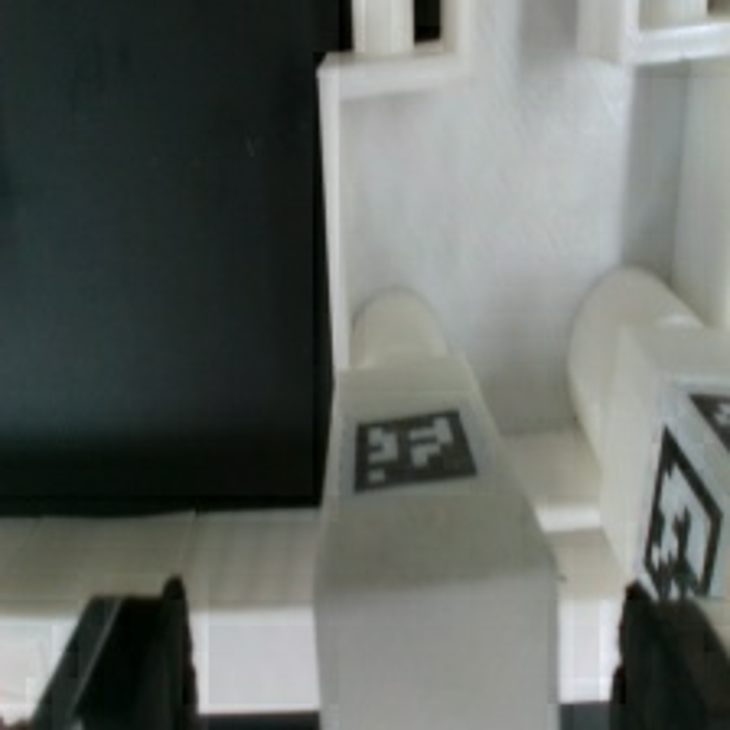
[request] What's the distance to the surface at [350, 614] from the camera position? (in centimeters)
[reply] 6.9 centimeters
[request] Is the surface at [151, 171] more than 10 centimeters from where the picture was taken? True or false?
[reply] True
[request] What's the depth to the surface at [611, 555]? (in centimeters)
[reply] 15.5 centimeters
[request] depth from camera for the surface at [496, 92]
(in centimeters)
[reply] 14.3 centimeters
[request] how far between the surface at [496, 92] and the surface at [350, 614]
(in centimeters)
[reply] 10.3 centimeters
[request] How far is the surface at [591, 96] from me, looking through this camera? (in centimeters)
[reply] 14.3 centimeters
